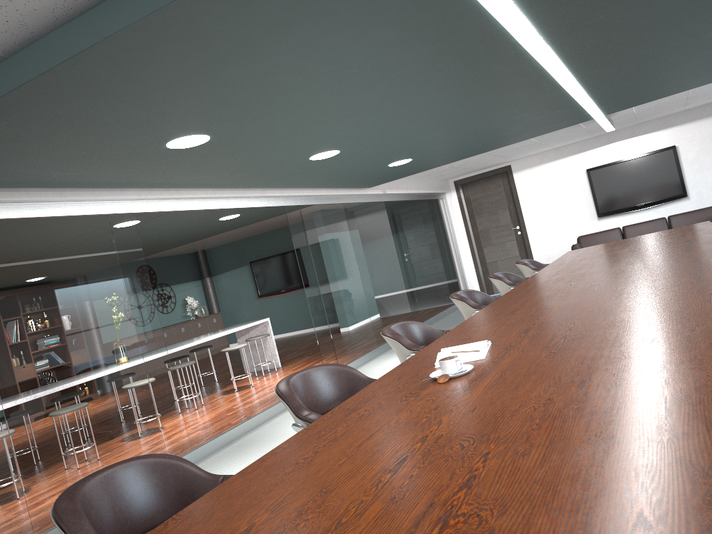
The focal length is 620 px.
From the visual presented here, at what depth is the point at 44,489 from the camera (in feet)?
11.4

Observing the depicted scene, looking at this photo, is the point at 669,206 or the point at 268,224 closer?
the point at 669,206

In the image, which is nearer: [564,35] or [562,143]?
[564,35]

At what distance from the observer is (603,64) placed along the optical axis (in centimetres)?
412

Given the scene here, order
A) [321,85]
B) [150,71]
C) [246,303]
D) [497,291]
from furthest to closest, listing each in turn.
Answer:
1. [246,303]
2. [497,291]
3. [321,85]
4. [150,71]

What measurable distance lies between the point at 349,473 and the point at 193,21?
1527mm

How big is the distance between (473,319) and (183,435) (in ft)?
8.04

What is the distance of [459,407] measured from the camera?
1.60 meters

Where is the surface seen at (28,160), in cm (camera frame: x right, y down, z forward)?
(-166, -54, 312)

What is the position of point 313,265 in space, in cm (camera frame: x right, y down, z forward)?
(-45, -2, 655)

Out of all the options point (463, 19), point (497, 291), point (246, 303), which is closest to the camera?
point (463, 19)

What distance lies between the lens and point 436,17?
253 cm

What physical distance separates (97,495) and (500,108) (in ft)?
13.5

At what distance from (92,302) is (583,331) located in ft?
10.2

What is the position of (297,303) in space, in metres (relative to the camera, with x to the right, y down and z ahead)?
(-1.20, 0.75, 12.73)

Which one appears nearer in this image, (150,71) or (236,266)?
(150,71)

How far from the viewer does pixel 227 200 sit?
215 inches

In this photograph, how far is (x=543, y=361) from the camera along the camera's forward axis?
188cm

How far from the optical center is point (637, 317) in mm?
2198

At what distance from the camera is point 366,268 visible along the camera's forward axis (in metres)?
7.62

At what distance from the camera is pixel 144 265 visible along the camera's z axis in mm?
4489

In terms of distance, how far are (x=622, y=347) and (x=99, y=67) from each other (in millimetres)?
1984

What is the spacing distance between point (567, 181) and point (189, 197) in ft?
23.4
